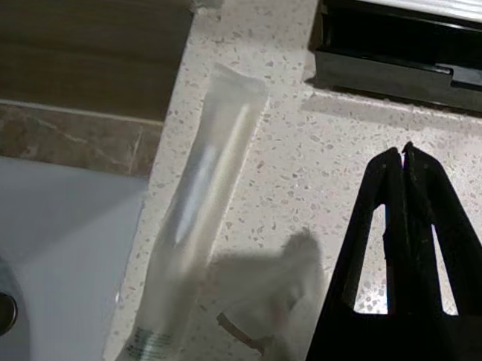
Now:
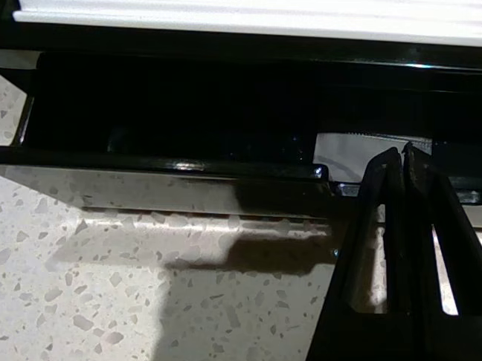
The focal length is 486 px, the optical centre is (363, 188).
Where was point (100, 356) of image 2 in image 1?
[323, 153]
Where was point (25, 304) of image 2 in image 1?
[287, 126]
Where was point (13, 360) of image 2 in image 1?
[283, 149]
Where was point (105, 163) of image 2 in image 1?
[367, 57]
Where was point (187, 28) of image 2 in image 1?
[406, 8]
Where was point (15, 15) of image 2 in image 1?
out of view
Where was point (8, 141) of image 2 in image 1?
[276, 49]
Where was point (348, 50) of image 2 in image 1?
[469, 24]
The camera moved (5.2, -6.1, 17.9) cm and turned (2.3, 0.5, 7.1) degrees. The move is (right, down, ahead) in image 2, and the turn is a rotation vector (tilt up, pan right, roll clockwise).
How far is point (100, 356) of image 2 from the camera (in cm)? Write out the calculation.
In image 1: (323, 153)
Lens distortion: small
With the camera's turn undone = (323, 153) rotated by (-2.3, -0.5, -7.1) degrees = (316, 178)
Disparity in x = 316 − 100 = 216 px
Pixels from centre = 316 − 363 = -47 px
Depth = (focal length × move right − pixels from centre × move ahead) / disparity = (486 × 5.2 − (-47) × 17.9) / 216 = (2527.2 − (-841.3)) / 216 = 3368.5 / 216 = 15.6 cm
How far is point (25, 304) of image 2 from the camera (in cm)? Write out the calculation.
In image 1: (287, 126)
Lens distortion: small
With the camera's turn undone = (287, 126) rotated by (-2.3, -0.5, -7.1) degrees = (277, 156)
Disparity in x = 277 − 25 = 252 px
Pixels from centre = 277 − 363 = -86 px
Depth = (focal length × move right − pixels from centre × move ahead) / disparity = (486 × 5.2 − (-86) × 17.9) / 252 = (2527.2 − (-1539.4)) / 252 = 4066.6 / 252 = 16.1 cm
